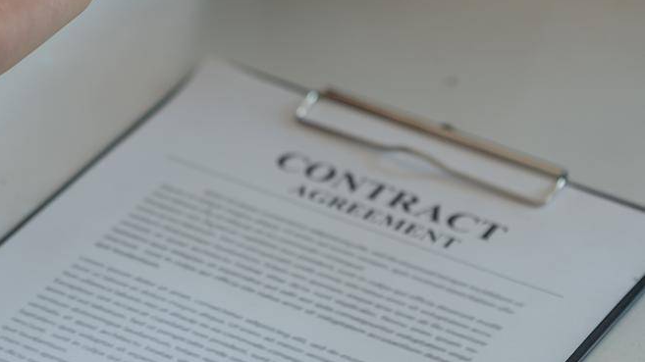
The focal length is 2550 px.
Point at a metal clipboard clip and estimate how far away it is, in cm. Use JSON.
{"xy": [446, 136], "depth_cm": 112.8}
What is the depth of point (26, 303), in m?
1.022
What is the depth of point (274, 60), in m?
1.200
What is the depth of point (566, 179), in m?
1.110
